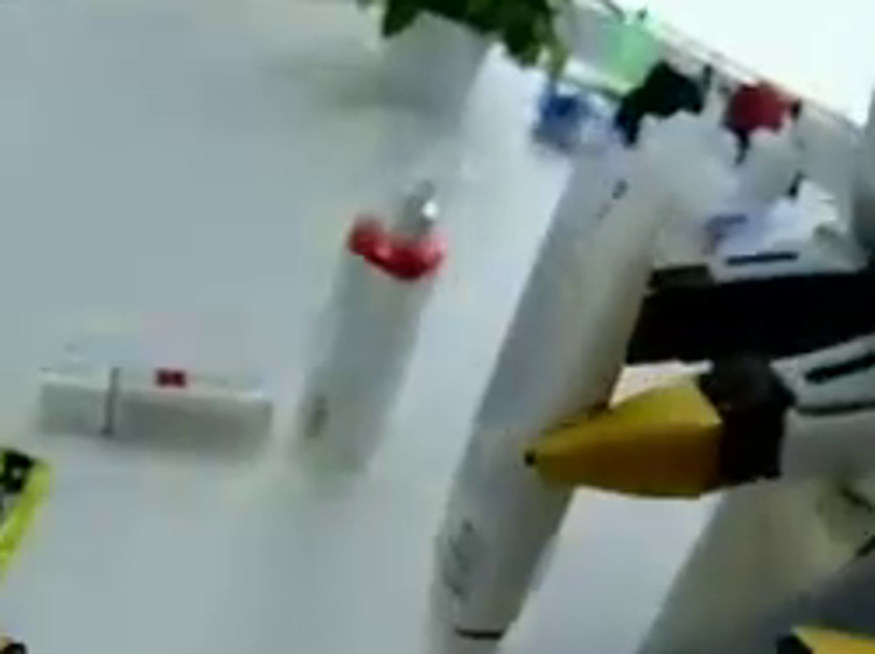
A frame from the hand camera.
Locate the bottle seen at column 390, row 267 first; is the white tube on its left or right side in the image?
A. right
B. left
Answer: A.
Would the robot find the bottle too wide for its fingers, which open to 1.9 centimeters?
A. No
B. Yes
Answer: B.
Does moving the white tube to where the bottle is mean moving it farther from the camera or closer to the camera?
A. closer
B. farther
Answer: B.
